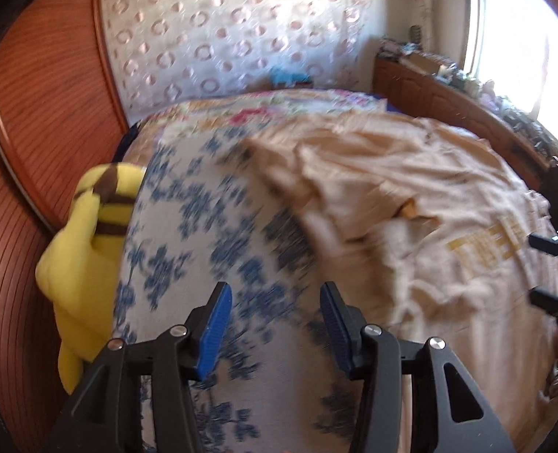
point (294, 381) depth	10.9 centimetres
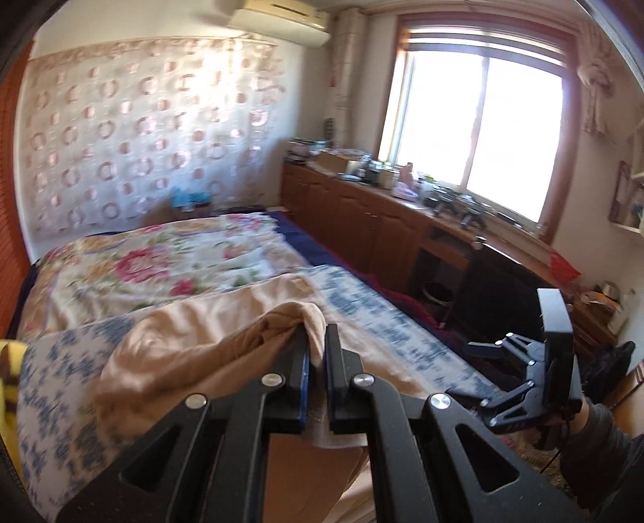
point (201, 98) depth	140.4 centimetres
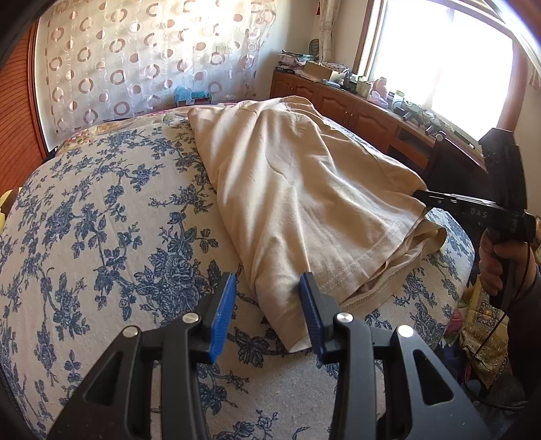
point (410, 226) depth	17.0 centimetres
